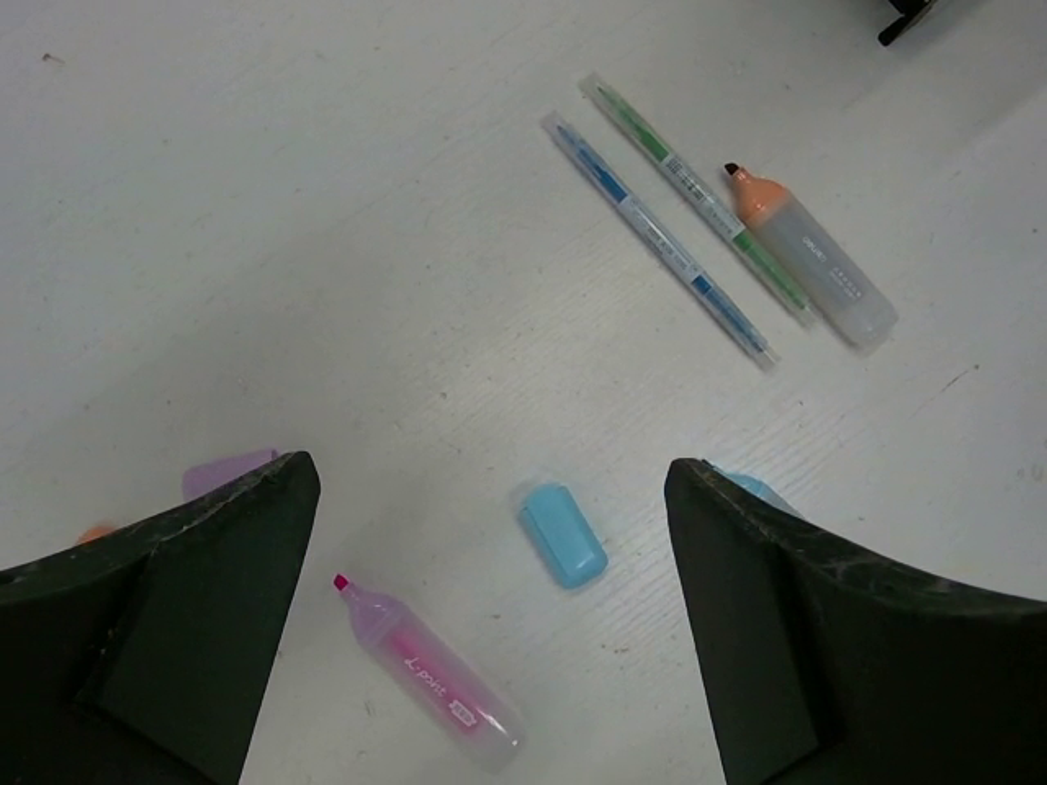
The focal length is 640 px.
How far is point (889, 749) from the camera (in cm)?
6.6
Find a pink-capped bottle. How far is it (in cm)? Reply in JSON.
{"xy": [398, 638], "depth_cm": 26.7}
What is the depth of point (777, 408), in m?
0.292
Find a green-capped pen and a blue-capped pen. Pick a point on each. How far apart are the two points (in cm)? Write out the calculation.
Green-capped pen: pixel (612, 105), depth ~ 29.7 cm
Blue-capped pen: pixel (568, 139), depth ~ 29.9 cm
Gap across the image ~ 2.6 cm
Depth gap = 29.9 - 29.7 = 0.2 cm
Distance = sqrt(gap across the image**2 + depth gap**2) = sqrt(2.6**2 + 0.2**2) = 2.6 cm
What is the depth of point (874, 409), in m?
0.293
